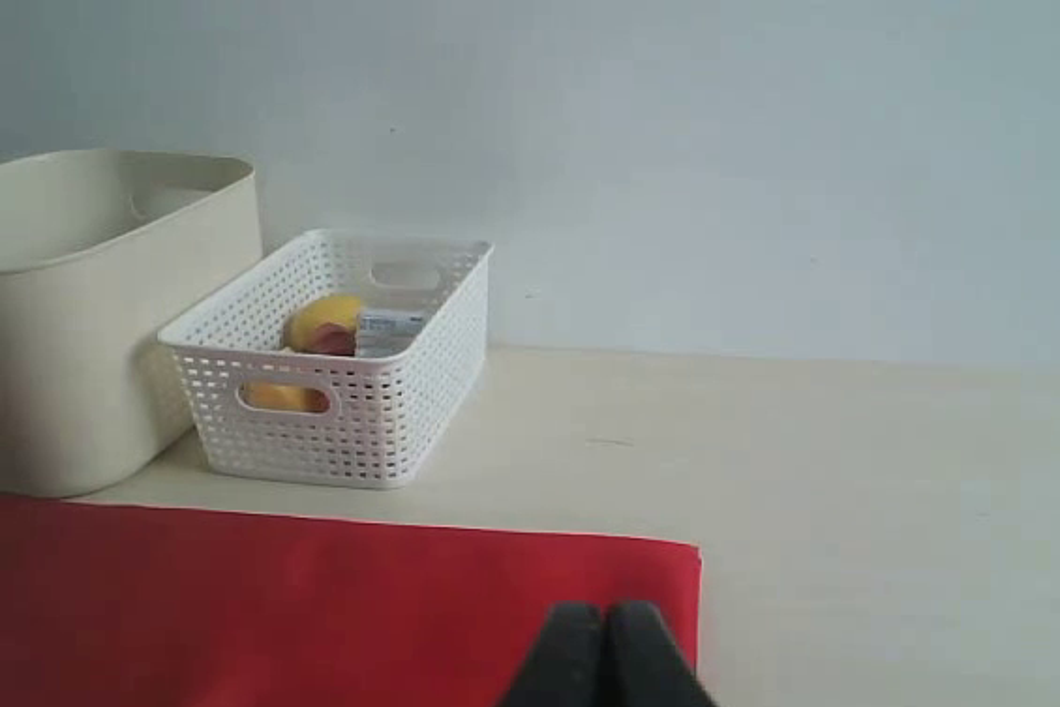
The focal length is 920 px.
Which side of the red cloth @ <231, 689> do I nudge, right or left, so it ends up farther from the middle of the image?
right
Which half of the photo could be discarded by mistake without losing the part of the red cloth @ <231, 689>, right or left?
right
